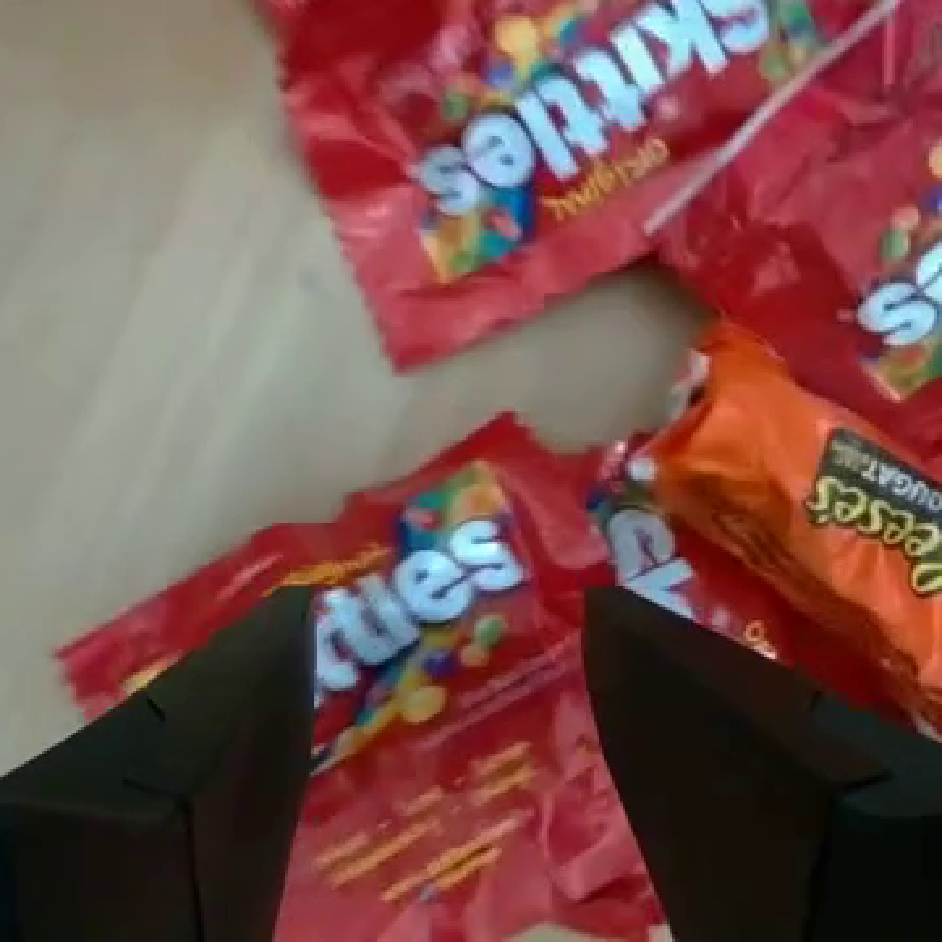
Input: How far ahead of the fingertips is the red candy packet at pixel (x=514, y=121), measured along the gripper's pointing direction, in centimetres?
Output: 4.2
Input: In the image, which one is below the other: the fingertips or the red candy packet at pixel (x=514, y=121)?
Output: the fingertips
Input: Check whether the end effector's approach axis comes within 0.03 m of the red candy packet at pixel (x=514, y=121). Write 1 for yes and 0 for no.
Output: 0
